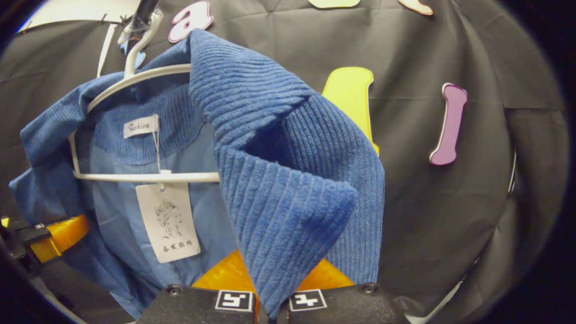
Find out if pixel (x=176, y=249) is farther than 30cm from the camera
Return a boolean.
False

